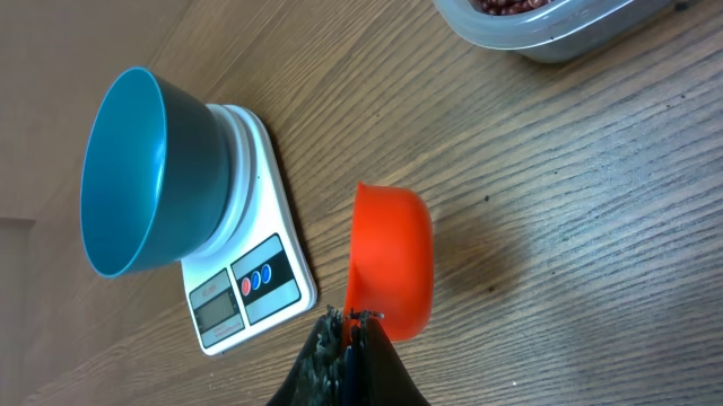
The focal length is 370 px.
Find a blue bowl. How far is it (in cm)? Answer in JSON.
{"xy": [149, 167], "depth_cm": 36.7}
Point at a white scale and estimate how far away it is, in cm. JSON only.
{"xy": [246, 275], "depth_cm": 30.6}
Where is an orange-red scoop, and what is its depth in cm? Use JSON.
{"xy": [390, 289], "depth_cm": 12.5}
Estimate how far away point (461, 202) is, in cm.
22.1
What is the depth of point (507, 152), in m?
0.208
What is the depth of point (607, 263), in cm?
17.4
